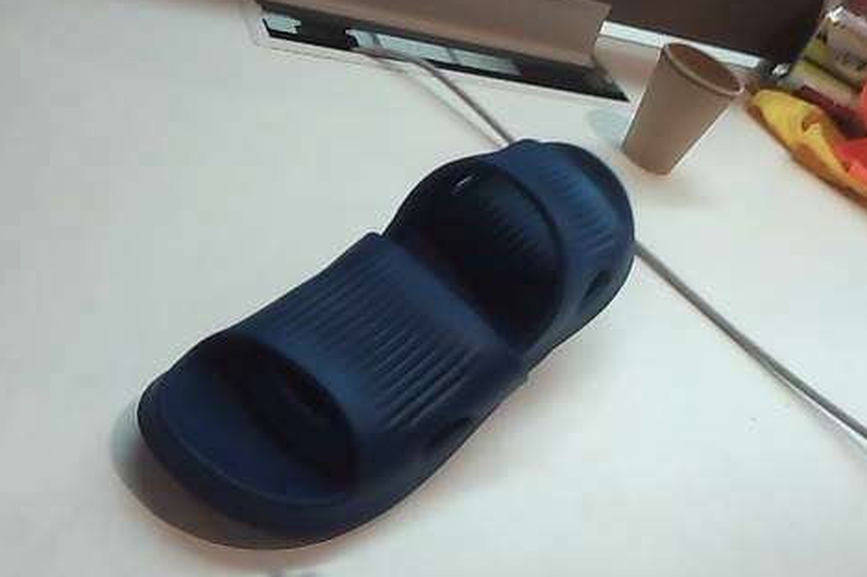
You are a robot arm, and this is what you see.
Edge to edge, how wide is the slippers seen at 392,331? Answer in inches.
4.3 inches
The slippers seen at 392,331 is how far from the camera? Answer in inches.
15.3 inches
